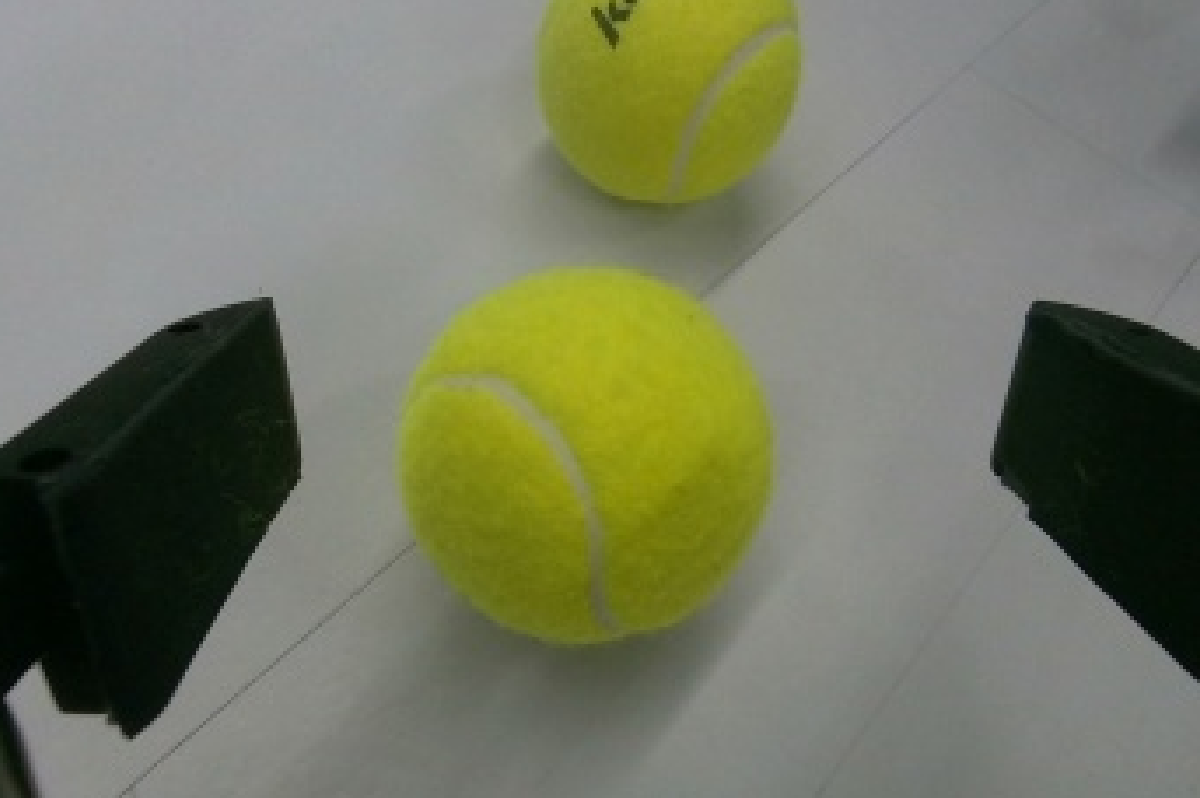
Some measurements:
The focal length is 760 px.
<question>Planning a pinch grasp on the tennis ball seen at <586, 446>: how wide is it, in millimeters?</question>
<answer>59 mm</answer>
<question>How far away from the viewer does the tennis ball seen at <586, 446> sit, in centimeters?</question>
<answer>10.8 cm</answer>
